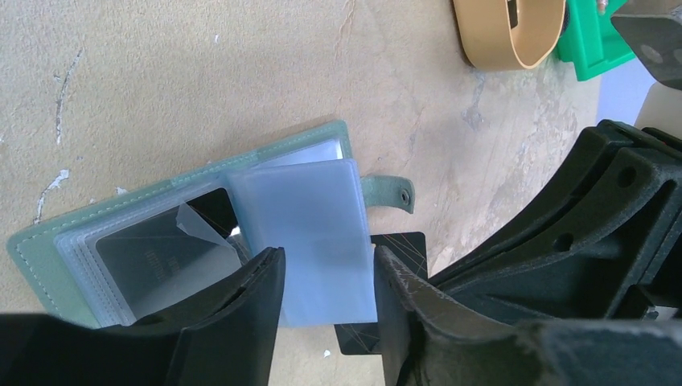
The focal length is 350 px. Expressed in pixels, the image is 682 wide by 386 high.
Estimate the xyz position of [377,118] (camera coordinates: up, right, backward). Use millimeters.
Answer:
(52, 21, -232)

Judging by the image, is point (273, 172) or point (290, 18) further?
point (290, 18)

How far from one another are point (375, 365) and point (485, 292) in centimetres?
15.0

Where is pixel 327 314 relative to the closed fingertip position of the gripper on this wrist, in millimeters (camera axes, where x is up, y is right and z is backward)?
(-34, -2, -24)

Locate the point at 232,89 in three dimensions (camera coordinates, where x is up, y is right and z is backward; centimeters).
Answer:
(5.2, -5.5, -16.7)

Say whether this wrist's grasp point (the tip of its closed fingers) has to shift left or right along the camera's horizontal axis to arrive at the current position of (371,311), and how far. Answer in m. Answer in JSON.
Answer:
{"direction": "right", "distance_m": 0.020}

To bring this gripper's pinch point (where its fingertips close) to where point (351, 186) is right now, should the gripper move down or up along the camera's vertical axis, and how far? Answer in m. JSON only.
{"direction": "up", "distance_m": 0.029}

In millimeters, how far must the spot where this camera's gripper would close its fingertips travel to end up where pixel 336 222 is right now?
15

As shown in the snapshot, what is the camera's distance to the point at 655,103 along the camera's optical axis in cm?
14.8

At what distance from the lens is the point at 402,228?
0.880 ft

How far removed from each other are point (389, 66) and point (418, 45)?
0.112 ft

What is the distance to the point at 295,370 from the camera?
22.3cm

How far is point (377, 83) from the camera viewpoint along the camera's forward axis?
0.23 metres

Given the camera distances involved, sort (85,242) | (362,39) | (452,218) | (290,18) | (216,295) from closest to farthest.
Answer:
(216,295), (85,242), (290,18), (362,39), (452,218)

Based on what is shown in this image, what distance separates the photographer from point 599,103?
0.52 metres

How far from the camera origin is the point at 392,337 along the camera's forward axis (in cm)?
9.7

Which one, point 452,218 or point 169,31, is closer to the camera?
point 169,31

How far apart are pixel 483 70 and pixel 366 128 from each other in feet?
0.42

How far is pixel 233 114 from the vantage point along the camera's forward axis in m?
0.17

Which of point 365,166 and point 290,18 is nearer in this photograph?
point 290,18

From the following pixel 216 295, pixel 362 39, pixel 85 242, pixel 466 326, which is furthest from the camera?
pixel 362 39

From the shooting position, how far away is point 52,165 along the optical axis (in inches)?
5.06

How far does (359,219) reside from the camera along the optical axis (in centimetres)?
15.7

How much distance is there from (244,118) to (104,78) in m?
0.06

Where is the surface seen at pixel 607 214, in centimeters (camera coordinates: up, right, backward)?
(-0.7, 9.7, -12.7)

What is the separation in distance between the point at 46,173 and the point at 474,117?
11.56 inches

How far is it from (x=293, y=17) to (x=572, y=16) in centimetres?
30.2
